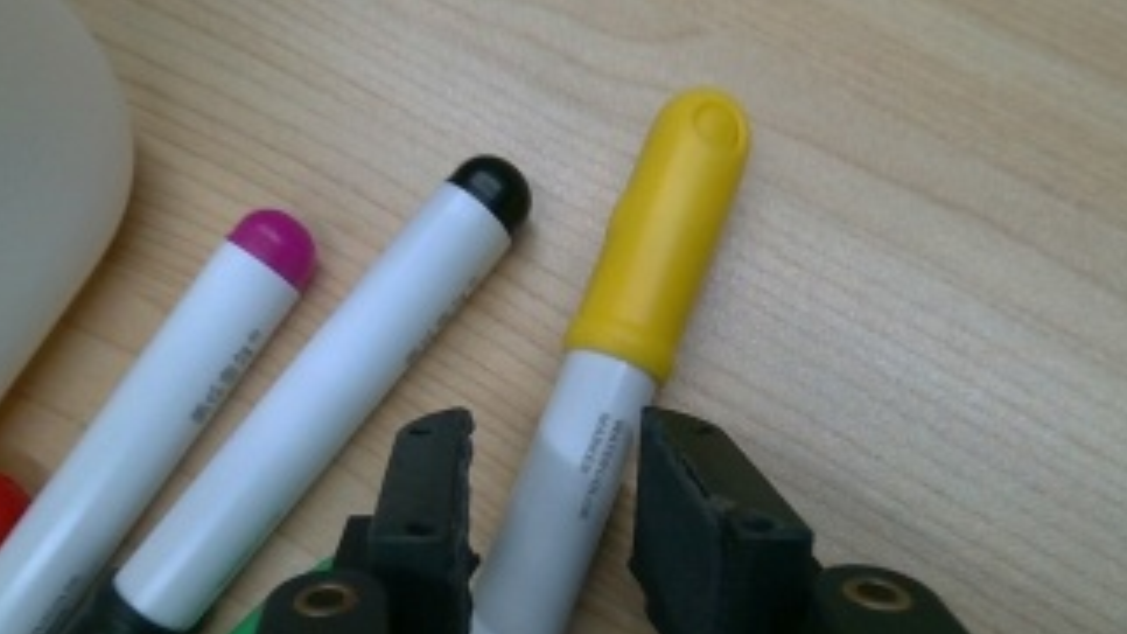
The width of the yellow cap at pixel <666, 218> is 16 mm.
The object referred to as the yellow cap at pixel <666, 218> is roughly 45 mm long.
